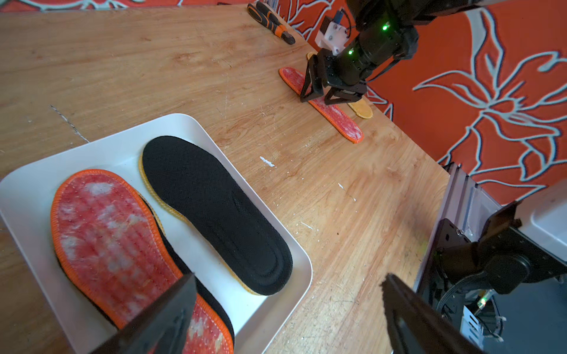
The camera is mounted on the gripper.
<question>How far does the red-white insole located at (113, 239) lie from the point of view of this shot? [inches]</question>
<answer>About 7.5 in</answer>
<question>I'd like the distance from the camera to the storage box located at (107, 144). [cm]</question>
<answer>About 22.3 cm</answer>
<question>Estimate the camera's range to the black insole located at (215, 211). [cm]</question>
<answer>About 24.0 cm</answer>
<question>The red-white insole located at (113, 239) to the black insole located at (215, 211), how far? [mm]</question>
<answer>About 96 mm</answer>
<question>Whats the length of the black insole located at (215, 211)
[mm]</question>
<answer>About 234 mm</answer>
